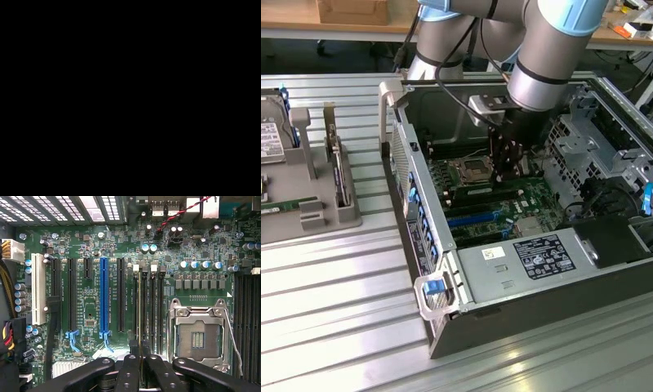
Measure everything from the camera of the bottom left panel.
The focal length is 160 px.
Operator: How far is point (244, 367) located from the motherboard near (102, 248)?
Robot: 9.0in
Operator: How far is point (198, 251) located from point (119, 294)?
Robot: 4.3in
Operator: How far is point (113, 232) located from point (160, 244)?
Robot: 2.4in
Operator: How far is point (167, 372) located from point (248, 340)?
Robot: 6.5in
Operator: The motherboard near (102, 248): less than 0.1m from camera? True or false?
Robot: False
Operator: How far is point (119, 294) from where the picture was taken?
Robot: 7.8in
